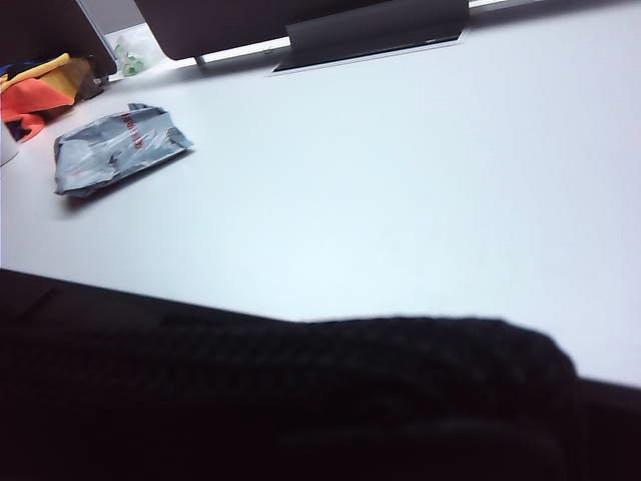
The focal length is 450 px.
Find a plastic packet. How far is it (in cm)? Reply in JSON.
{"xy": [105, 150], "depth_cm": 79.3}
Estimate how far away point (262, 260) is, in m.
0.472
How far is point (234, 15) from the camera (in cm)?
102.2
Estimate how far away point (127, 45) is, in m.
1.455
